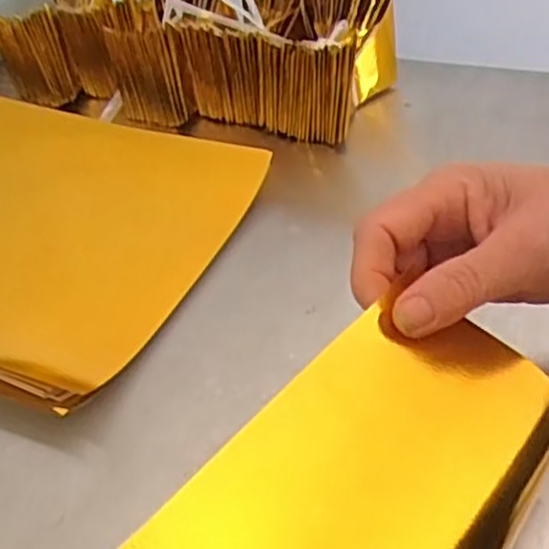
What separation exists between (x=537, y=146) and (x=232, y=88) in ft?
0.706

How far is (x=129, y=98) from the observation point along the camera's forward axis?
56.6 centimetres

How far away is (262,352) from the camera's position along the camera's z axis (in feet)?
1.294

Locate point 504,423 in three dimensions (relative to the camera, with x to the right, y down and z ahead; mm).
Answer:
(87, 56, 282)

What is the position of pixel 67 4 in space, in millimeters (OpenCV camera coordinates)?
(-172, -225, 630)

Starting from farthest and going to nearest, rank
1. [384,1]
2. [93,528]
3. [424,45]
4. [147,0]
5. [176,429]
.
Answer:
[424,45] → [147,0] → [384,1] → [176,429] → [93,528]

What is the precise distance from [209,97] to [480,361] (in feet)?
1.081

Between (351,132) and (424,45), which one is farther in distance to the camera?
(424,45)

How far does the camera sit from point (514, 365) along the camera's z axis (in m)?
0.296

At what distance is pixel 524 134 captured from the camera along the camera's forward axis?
50.7 centimetres

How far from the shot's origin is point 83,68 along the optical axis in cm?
58.7

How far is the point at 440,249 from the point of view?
1.069 ft

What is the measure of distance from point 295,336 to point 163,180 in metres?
0.123

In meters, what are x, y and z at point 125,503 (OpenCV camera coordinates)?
(-0.066, 0.101, 0.335)

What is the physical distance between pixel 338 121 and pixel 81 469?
0.280 meters

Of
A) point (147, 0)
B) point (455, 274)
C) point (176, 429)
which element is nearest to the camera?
point (455, 274)

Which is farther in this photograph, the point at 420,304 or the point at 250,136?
the point at 250,136

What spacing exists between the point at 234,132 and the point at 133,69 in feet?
0.278

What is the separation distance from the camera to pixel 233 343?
0.400 meters

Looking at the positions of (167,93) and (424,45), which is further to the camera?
(424,45)

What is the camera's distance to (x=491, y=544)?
25.5cm

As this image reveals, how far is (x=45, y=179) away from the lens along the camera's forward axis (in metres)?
0.458

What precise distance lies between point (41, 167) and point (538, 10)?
21.04 inches
